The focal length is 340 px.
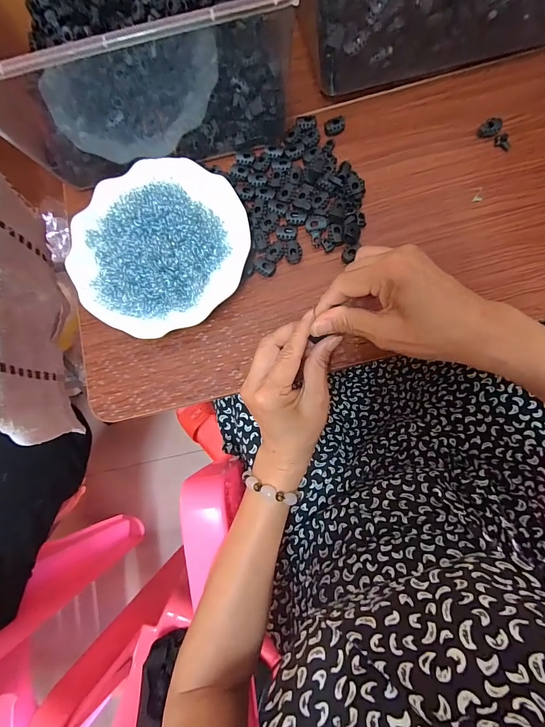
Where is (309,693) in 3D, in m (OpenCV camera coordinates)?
(0.022, 0.198, 0.204)

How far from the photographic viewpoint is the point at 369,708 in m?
0.182

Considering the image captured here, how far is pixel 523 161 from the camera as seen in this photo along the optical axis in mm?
347

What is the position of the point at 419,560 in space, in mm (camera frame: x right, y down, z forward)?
(133, 178, 307)

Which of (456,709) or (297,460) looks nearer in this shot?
(456,709)

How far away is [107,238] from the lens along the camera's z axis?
0.340 meters

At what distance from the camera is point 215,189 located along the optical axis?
35.1 cm

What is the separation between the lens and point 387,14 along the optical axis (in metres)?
0.302

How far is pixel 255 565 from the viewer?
0.297 meters

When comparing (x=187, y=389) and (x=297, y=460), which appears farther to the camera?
(x=187, y=389)

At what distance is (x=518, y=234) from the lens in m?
0.336

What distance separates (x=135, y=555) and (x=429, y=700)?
2.587 ft

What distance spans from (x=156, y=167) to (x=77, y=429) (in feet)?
1.184

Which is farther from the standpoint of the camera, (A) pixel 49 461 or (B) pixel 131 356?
(A) pixel 49 461

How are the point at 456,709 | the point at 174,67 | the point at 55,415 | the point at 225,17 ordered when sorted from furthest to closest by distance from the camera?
the point at 55,415, the point at 174,67, the point at 225,17, the point at 456,709

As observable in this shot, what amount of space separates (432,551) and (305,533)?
0.456 feet

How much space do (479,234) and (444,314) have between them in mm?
179

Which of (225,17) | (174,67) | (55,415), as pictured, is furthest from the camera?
(55,415)

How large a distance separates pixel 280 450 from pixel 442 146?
0.353m

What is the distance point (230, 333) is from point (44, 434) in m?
0.287

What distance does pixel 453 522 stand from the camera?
1.106 ft

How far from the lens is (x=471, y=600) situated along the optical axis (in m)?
0.206

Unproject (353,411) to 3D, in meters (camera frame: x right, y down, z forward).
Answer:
(0.123, 0.073, 0.519)
